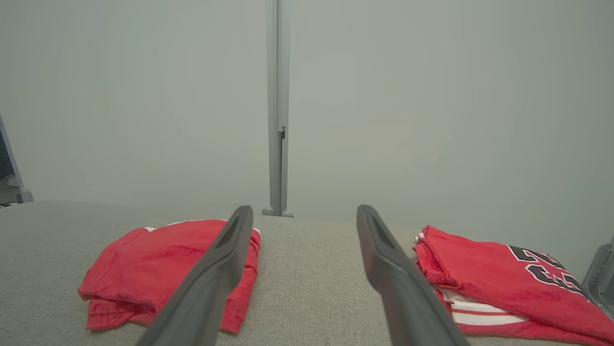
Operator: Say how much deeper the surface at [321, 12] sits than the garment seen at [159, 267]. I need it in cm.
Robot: My estimate is 40.0 cm.
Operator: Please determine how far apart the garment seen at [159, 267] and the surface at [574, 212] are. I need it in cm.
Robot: Estimated: 101.6 cm.
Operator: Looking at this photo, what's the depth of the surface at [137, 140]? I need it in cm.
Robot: I'd say 82.5 cm.
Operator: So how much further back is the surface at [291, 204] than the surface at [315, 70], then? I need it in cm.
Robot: 12.0 cm, approximately.
